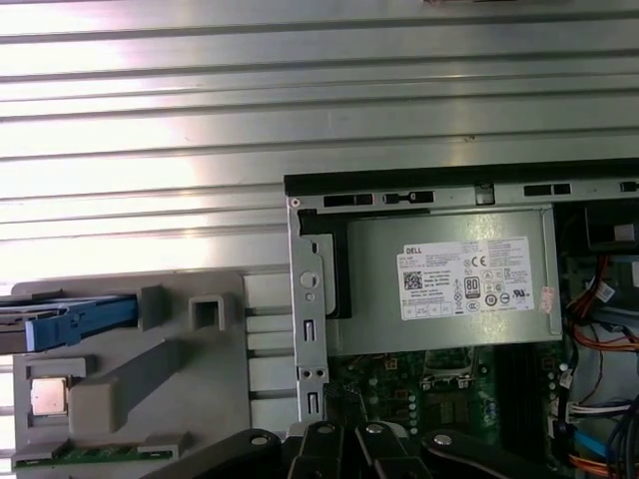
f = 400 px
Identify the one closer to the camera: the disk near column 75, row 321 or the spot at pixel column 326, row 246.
spot at pixel column 326, row 246
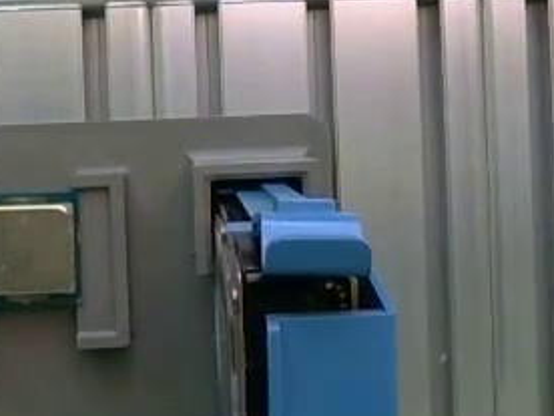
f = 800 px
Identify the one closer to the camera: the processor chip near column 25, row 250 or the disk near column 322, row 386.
disk
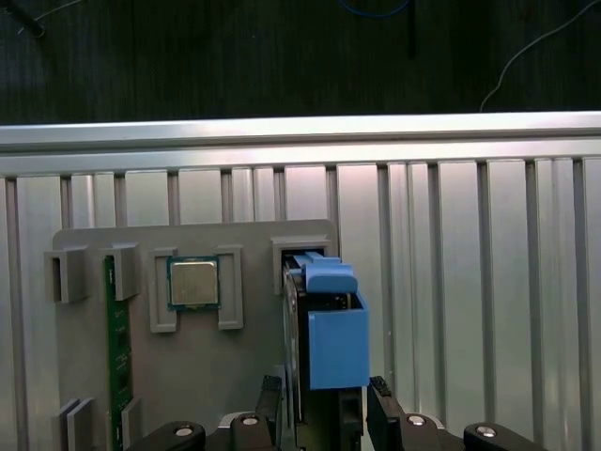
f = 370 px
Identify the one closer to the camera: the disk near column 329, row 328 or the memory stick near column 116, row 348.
disk
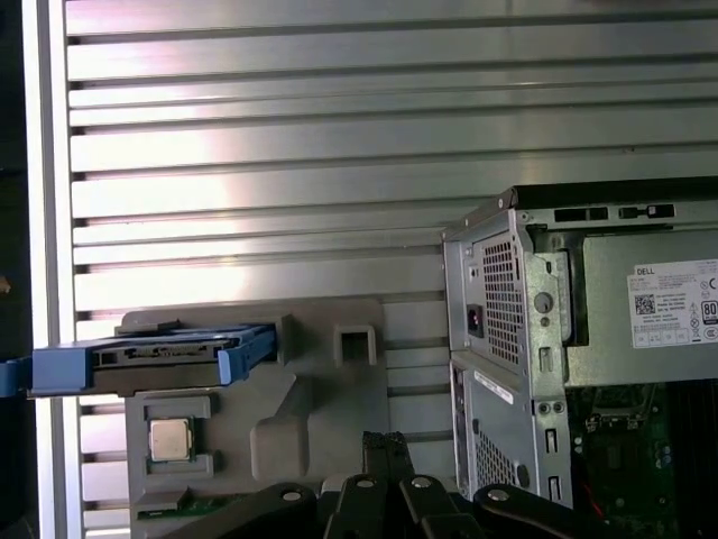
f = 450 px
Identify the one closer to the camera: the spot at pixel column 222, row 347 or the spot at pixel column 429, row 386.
spot at pixel column 222, row 347
